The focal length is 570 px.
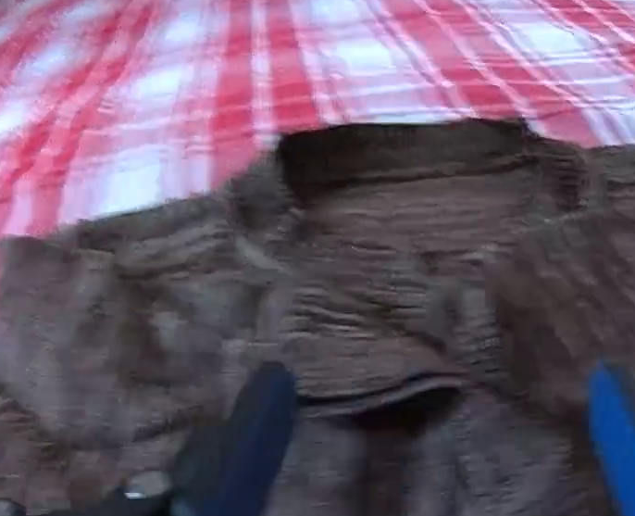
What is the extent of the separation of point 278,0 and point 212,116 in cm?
27.8

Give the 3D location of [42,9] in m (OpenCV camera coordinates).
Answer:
(-0.441, -0.360, 0.736)

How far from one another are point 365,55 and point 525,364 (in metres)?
0.310

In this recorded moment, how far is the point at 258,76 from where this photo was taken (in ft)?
1.348

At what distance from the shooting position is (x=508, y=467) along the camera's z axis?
0.157 meters

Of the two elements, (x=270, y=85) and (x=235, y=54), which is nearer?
(x=270, y=85)

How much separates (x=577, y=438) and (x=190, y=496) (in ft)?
0.431

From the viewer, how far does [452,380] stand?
0.589 ft

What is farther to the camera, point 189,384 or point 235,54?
point 235,54

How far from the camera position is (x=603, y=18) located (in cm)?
45.8

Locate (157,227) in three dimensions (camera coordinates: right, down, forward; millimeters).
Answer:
(-80, -14, 274)

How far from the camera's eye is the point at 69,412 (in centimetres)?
19.3

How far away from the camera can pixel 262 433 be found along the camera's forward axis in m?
0.101

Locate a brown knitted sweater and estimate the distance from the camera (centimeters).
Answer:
(419, 338), 20.2 centimeters

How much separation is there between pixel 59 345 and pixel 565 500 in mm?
193

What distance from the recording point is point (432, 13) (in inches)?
19.20

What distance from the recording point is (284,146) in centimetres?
26.7

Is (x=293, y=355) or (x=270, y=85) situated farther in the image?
(x=270, y=85)
